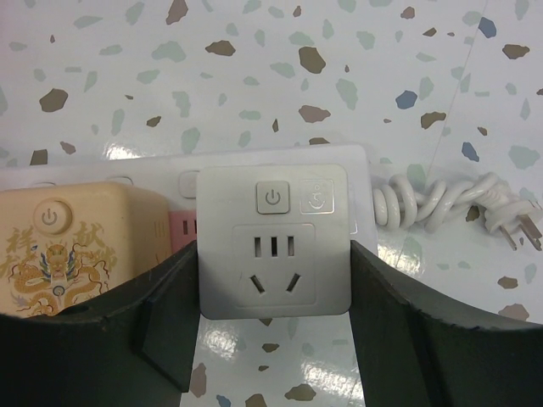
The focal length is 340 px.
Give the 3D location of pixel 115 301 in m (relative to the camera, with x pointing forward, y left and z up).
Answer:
(0.081, 0.040, -0.023)

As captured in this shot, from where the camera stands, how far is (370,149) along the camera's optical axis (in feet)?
0.742

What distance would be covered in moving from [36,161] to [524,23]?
35.0cm

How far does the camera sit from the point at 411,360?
0.073 meters

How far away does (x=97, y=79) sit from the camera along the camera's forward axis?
0.220 meters

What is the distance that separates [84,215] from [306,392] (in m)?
0.173

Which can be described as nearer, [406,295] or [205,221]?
[406,295]

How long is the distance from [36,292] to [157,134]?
0.410 feet

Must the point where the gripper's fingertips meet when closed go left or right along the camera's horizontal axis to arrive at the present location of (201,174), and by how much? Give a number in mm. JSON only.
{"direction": "left", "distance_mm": 28}

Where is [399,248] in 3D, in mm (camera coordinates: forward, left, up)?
(223, -81, -27)

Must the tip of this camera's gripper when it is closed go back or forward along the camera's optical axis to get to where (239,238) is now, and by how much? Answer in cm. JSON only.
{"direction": "back", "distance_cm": 2.4}

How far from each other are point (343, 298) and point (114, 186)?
9.9 cm

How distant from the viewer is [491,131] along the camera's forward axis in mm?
231

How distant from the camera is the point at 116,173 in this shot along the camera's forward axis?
0.613 ft

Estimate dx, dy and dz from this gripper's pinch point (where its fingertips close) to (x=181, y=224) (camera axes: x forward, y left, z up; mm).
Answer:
(34, 52, 9)

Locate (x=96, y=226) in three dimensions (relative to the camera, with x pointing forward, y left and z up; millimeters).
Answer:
(127, 70, -7)

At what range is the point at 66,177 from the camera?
0.187 meters

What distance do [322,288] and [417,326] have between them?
0.190 feet

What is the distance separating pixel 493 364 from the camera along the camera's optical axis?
5.0cm

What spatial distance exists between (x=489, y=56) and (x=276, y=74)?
0.153m

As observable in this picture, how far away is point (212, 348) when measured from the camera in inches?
8.39

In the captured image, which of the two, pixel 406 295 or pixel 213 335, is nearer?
pixel 406 295

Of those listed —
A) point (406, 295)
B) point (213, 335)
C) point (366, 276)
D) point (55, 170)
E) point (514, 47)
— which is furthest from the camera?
point (514, 47)

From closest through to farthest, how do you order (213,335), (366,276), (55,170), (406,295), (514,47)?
(406,295) < (366,276) < (55,170) < (213,335) < (514,47)

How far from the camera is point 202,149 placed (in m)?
0.220

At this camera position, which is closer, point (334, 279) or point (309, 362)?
point (334, 279)

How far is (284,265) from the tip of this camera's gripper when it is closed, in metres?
0.024
